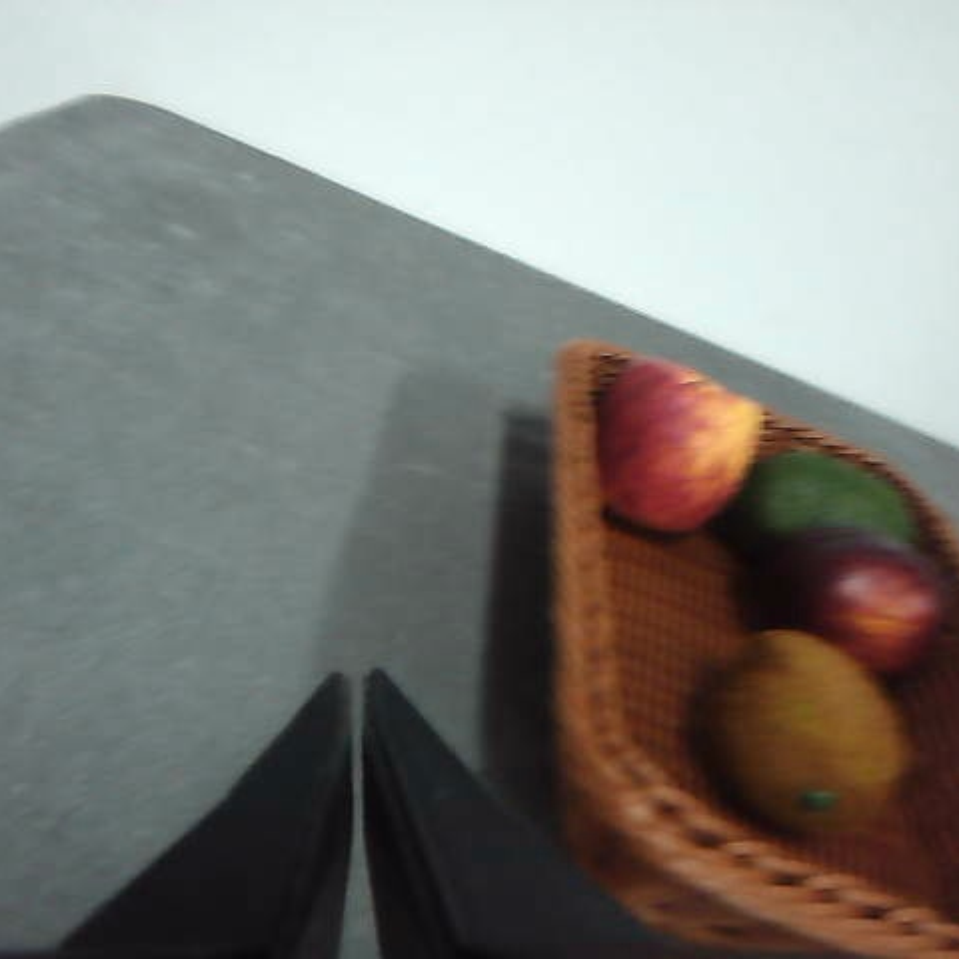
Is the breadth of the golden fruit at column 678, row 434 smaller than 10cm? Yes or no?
Yes.

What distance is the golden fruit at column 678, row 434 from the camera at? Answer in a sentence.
That's 37.8cm.

